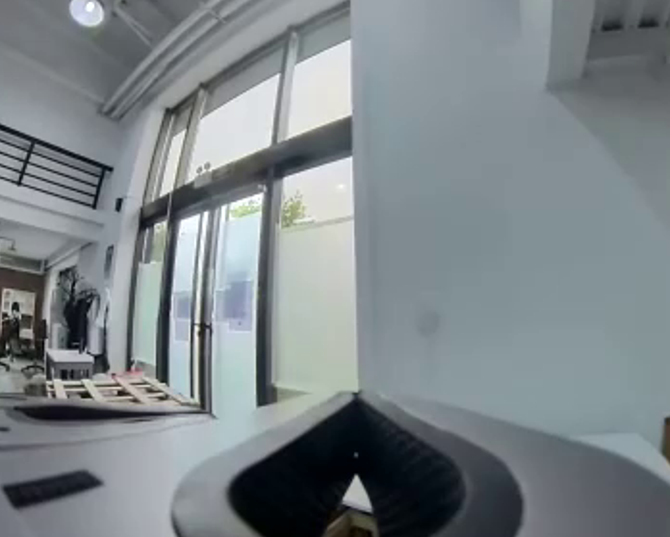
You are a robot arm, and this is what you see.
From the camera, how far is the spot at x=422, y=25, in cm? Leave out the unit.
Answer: 155.7
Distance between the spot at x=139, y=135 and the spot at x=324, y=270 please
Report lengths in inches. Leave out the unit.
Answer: 155.6
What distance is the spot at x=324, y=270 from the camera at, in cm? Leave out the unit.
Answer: 206.7
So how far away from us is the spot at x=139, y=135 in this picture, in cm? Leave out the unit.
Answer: 378.4
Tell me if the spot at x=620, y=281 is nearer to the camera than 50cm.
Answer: no
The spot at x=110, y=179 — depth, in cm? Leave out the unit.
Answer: 414.2
